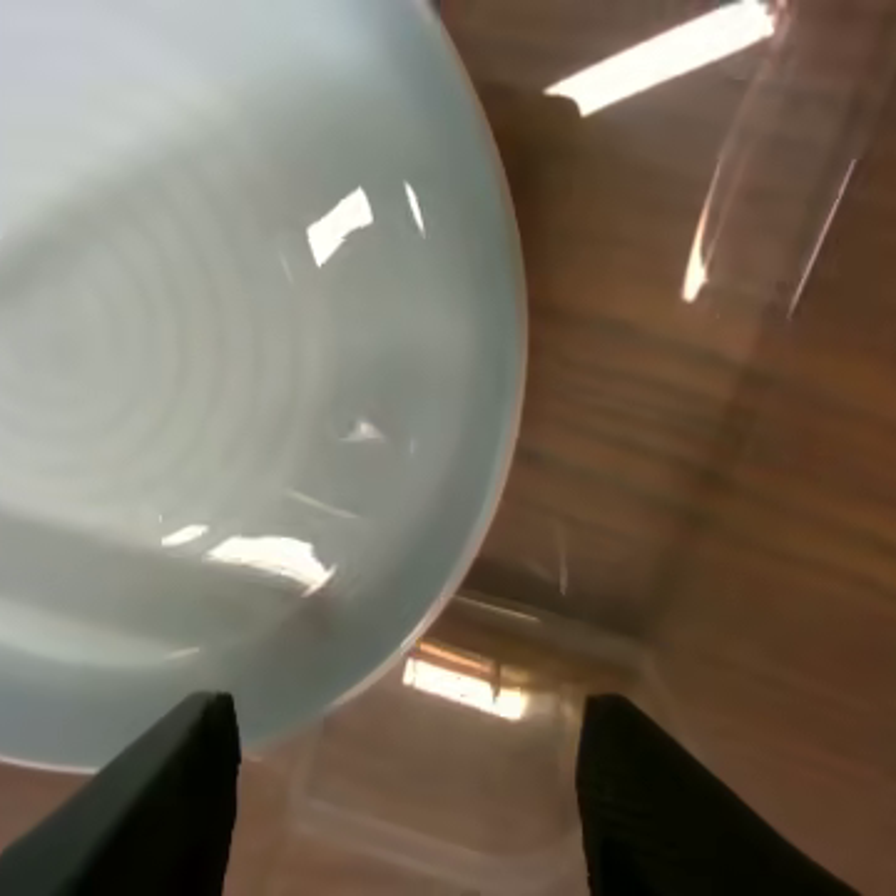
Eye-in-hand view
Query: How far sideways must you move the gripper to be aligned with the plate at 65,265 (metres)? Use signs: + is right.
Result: -0.063
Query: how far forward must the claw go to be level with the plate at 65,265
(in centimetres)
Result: 8.1
